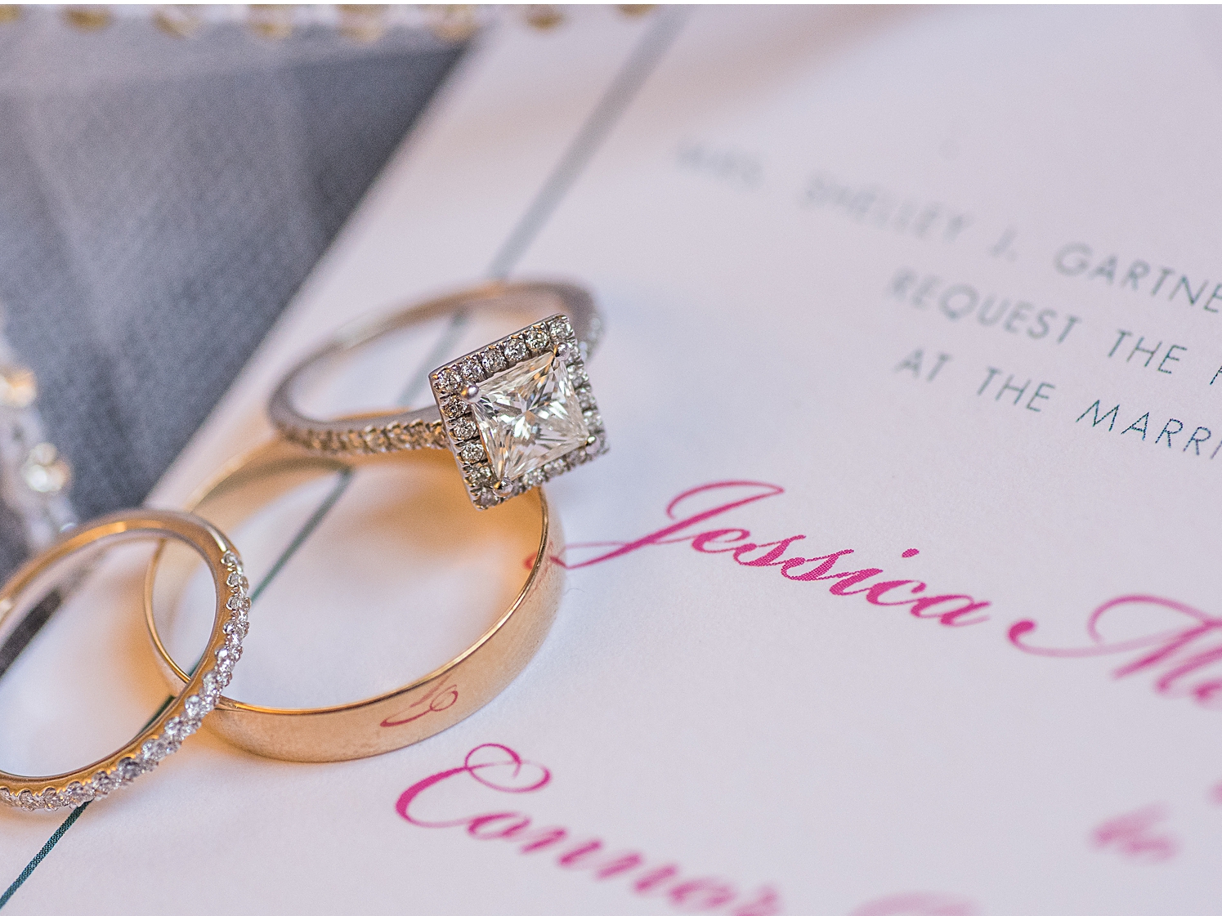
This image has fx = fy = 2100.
Question: Before the grasp: does the thick gold ring at pixel (396,703) fit within a 31 mm grip aperture?
Options: No | Yes
Answer: Yes

Question: What's the z-distance of the thick gold ring at pixel (396,703) from the camera?
Options: 61 mm | 108 mm
Answer: 108 mm

Question: what's the real distance the diamond halo setting at pixel (519,410) to the thick gold ring at pixel (396,703)
Answer: 17 mm

